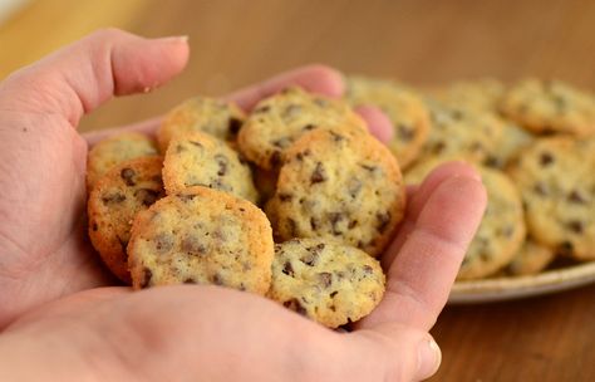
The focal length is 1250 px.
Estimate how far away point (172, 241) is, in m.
0.388
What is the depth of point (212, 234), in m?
0.390
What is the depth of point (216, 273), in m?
0.382
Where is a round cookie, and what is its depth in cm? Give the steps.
Pixel: (202, 243)
Edge pixels: (131, 240), (273, 244)
Apparent span = sqrt((273 - 131)^2 + (244 - 240)^2) = 142 px
True span ≈ 4.4 cm
Distance = focal length * true span / apparent span = 1250 * 4.4 / 142 = 38.7 cm
